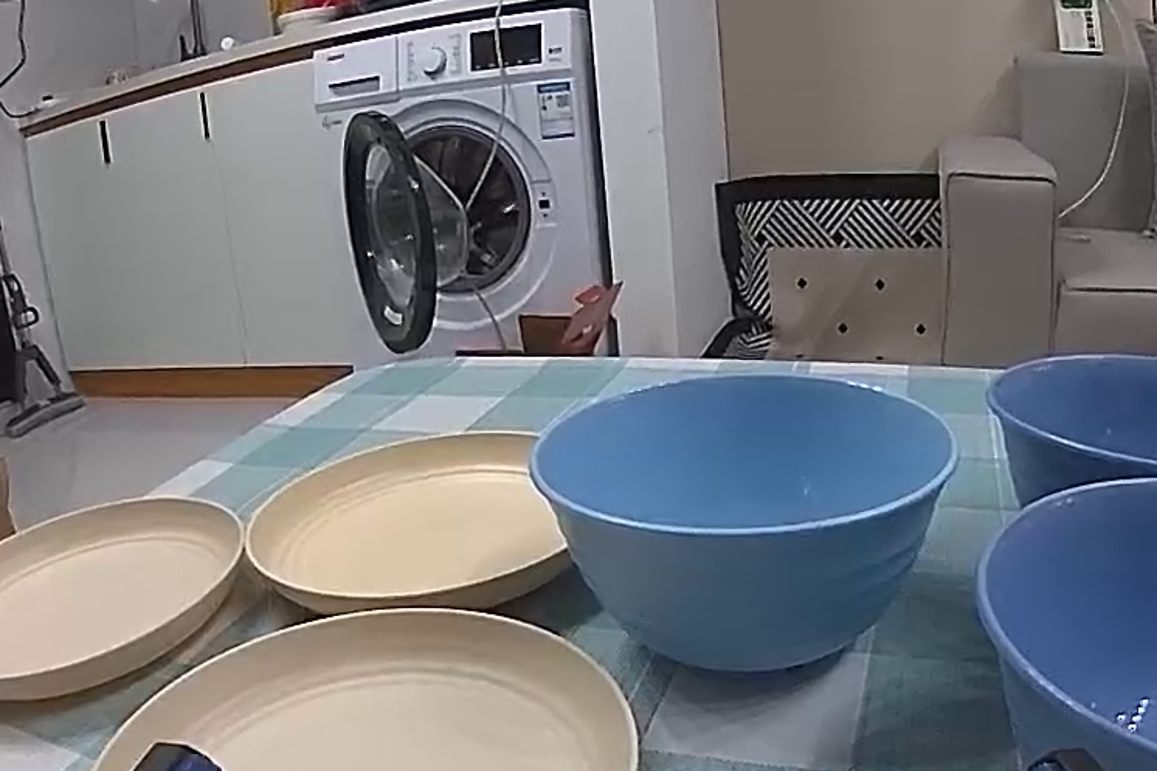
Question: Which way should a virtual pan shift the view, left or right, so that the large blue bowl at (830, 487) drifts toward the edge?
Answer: Left.

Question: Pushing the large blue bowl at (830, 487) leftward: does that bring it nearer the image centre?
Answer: Yes.

